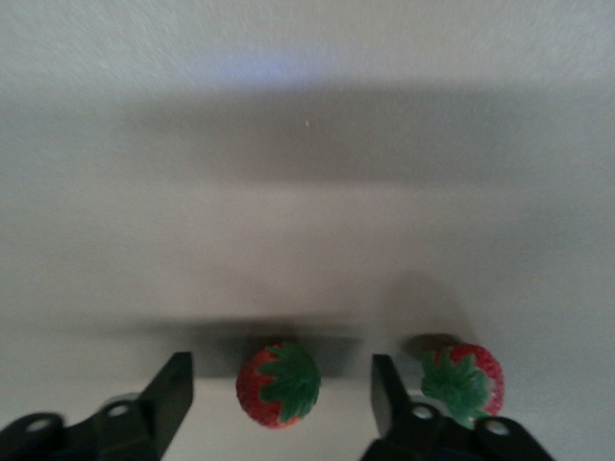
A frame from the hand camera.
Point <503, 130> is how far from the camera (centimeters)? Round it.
The depth is 13 centimeters.
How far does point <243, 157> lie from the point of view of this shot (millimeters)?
Point <243, 157> sits about 129 millimeters away.
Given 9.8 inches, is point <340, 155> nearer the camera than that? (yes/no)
Yes.
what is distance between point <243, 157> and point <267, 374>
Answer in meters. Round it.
It's about 0.08 meters.
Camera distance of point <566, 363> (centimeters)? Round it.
I'd say 17 centimeters.
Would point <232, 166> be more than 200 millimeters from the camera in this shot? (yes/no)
No.
